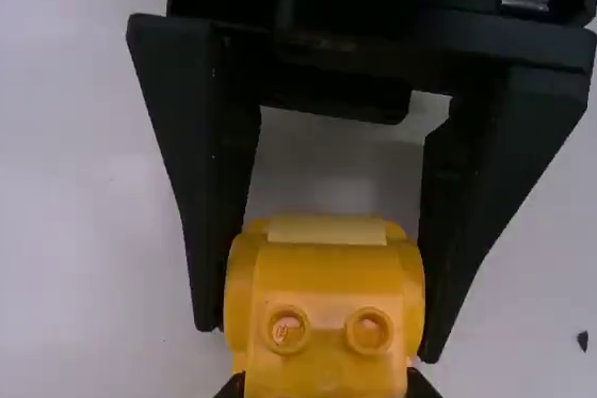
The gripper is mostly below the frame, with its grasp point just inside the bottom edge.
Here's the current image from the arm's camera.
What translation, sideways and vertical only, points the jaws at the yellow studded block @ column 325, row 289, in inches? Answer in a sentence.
The in-plane displacement between the gripper axis and the yellow studded block @ column 325, row 289 amounts to 0.0 inches left and 1.0 inches up.
